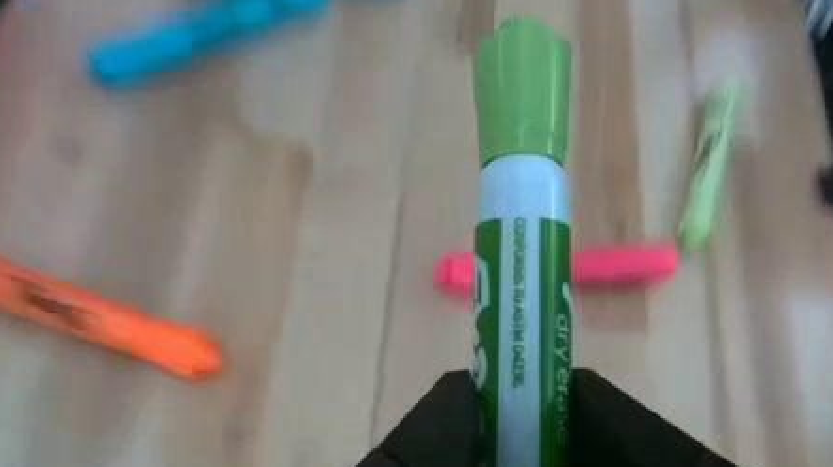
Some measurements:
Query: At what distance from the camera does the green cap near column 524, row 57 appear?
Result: Looks like 10.7 cm.
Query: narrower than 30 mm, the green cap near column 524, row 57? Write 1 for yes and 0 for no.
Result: 1
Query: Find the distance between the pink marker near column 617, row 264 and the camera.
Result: Close to 29.9 cm.
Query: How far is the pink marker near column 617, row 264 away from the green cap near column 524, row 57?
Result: The distance is about 20.4 cm.
